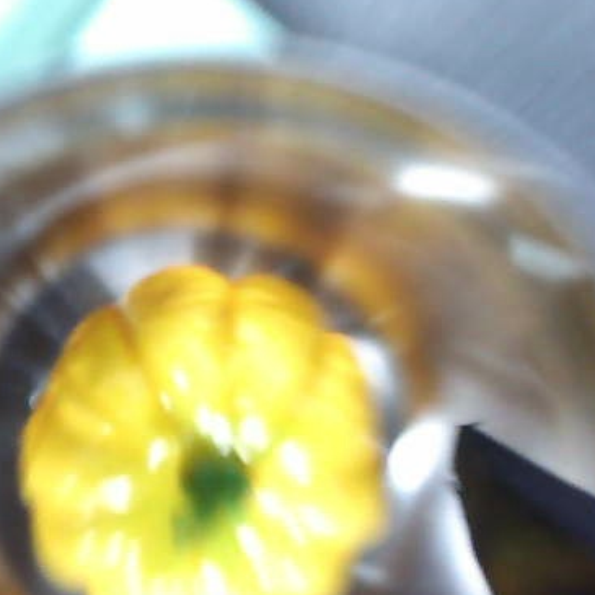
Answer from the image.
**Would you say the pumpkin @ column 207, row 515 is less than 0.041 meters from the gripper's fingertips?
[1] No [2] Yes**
2

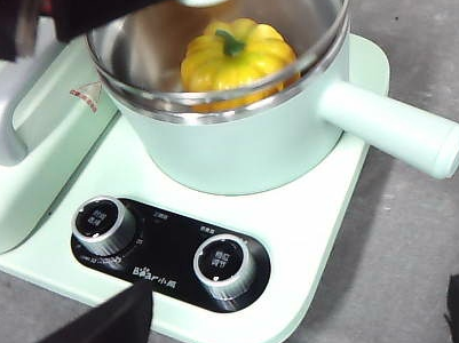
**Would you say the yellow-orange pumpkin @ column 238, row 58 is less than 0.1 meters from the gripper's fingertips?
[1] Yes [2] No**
2

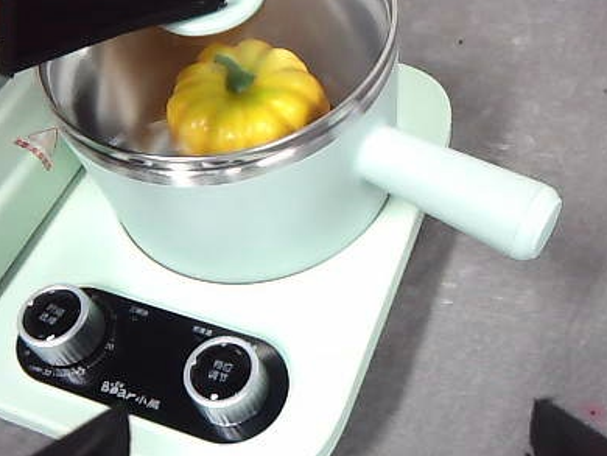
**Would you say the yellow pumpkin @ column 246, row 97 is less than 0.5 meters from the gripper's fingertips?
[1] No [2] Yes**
2

